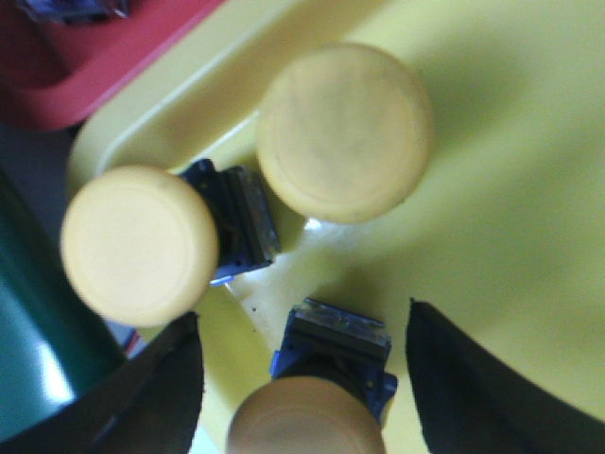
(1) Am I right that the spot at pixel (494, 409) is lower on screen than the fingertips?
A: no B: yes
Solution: B
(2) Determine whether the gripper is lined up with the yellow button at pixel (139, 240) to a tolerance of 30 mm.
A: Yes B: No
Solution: B
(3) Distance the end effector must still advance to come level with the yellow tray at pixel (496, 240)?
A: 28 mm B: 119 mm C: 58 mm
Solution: C
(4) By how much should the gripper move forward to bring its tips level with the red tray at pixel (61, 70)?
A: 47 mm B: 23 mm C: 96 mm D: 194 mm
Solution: C
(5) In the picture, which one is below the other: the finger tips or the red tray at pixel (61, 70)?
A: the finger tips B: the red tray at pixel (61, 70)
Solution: A
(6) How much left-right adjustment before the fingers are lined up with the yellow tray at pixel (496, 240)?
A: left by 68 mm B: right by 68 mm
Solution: B
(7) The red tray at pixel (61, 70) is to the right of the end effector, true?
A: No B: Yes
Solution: A
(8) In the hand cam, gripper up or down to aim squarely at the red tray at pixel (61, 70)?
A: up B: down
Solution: A
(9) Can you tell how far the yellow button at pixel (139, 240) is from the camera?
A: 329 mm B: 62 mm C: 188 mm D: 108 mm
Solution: D
